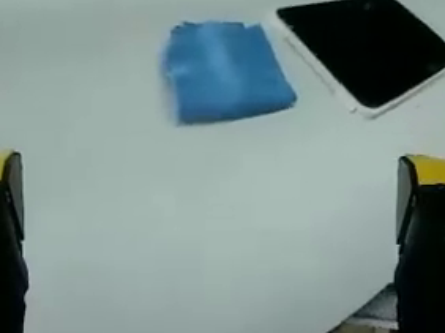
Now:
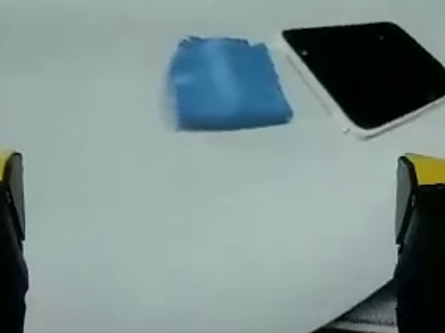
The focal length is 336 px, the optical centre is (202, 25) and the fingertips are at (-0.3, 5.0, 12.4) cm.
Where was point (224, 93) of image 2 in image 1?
[225, 81]
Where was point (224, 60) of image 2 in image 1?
[221, 46]
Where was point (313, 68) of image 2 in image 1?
[312, 47]
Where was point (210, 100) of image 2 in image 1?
[211, 89]
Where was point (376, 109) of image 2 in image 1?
[379, 86]
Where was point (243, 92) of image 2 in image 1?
[244, 78]
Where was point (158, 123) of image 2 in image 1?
[157, 117]
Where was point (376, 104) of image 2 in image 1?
[378, 81]
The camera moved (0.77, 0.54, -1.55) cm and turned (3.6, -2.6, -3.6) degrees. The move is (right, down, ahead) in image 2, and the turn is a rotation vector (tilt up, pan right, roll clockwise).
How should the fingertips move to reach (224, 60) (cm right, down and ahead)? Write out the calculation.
Match in image 1: (221, 46)
Lens distortion: small
With the camera's turn undone = (221, 46) rotated by (-3.6, 2.6, 3.6) degrees = (234, 69)
Parallax in x = 234 − 224 = 10 px
Pixels from centre = 234 − 202 = 32 px
Depth = (focal length × move right − pixels from centre × move ahead) / parallax = (336 × 0.77 − 32 × (-1.55)) / 10 = (258.72 − (-49.6)) / 10 = 308.32 / 10 = 30.8 cm
Right of the camera = (x − centre x) × depth / focal length = (224 − 202) × 30.8 / 336 = 2.0 cm
Down from the camera = (y − centre y) × depth / focal length = (60 − 25) × 30.8 / 336 = 3.2 cm
From the fingertips = (right, down, depth) − fingertips = (2.0, 3.2, 30.8) − (-0.3, 5.0, 12.4) = (2.3, -1.8, 18.4) cm
Would closing now pinch that exact spot? no
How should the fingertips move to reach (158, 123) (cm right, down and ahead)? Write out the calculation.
Match in image 1: (157, 117)
Lens distortion: too large to triangulate
Depth by eye ≈ 26.1 cm
Right of the camera ≈ -3.5 cm
Down from the camera ≈ 7.9 cm
From the fingertips = (right, down, depth) − fingertips = (-3.5, 7.9, 26.1) − (-0.3, 5.0, 12.4) = (-3.2, 2.9, 13.7) cm
Would closing now pinch that exact spot? no
